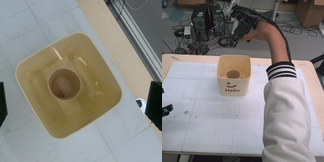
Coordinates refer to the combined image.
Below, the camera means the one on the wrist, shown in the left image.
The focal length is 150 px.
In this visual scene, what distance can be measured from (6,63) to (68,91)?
0.605ft

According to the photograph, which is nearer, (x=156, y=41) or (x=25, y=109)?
(x=25, y=109)

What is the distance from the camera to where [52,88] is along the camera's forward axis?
0.380 meters

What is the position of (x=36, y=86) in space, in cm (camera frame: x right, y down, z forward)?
(-11.9, 1.5, 37.6)

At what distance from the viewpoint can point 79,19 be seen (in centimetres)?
42.7

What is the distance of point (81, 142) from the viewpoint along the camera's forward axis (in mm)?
391

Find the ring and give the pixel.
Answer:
(64,84)

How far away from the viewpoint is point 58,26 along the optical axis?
414 mm

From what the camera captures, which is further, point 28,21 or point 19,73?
point 28,21

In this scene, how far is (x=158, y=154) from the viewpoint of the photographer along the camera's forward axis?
0.433 metres

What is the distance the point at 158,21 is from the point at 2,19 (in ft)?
3.968

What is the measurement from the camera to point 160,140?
444mm

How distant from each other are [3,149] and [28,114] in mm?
108

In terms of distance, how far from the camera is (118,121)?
419 mm

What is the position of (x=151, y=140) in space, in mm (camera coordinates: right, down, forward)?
(191, 165, 433)

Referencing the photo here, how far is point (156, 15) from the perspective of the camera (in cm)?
123.6

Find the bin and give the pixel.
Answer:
(35, 101)

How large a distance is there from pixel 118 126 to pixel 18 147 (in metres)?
0.271
